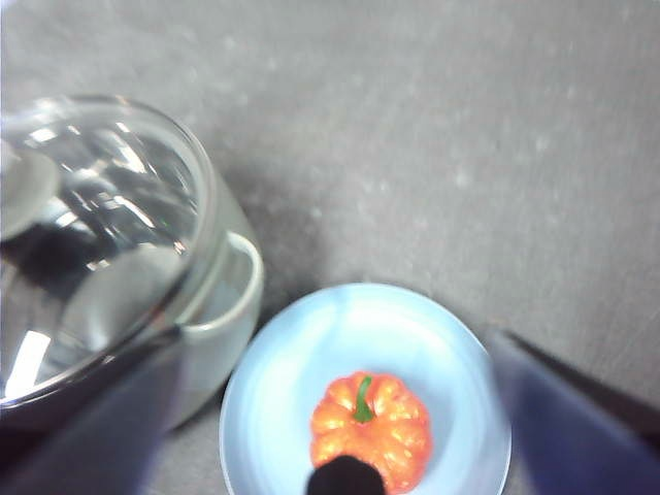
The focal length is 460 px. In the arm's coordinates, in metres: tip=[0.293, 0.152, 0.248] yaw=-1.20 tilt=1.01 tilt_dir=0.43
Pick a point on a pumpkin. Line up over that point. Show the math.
Pumpkin: at (370, 427)
Spot straight below the gripper: (361, 468)
Gap right in the image ≈ 0.007 m
Gap up in the image ≈ 0.023 m
Image right, in the arm's axes = (cos(yaw), sin(yaw)) = (cos(-1.20), sin(-1.20)) = (0.362, -0.932)
Image up, in the arm's axes = (-sin(yaw), cos(yaw)) = (0.932, 0.362)
Move = gap right × image right + gap up × image up = 0.007 × (0.362, -0.932) + 0.023 × (0.932, 0.362) = (0.024, 0.002) m
New position = tip + move = (0.293, 0.152) + (0.024, 0.002) = (0.317, 0.154) m
Length of the move = √(0.024² + 0.002²) = 0.024 m
Lined up before moving (within 0.02 m)? 0.024 ≥ 0.02, so no
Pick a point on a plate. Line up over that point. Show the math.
Plate: at (300, 361)
Spot straight below the gripper: (361, 468)
Gap right in the image ≈ -0.048 m
Gap up in the image ≈ 0.087 m
Image right, in the arm's axes = (cos(yaw), sin(yaw)) = (cos(-1.20), sin(-1.20)) = (0.362, -0.932)
Image up, in the arm's axes = (-sin(yaw), cos(yaw)) = (0.932, 0.362)
Move = gap right × image right + gap up × image up = -0.048 × (0.362, -0.932) + 0.087 × (0.932, 0.362) = (0.064, 0.076) m
New position = tip + move = (0.293, 0.152) + (0.064, 0.076) = (0.357, 0.228) m
Length of the move = √(0.064² + 0.076²) = 0.099 m
Lined up before moving (within 0.02 m)? 0.099 ≥ 0.02, so no
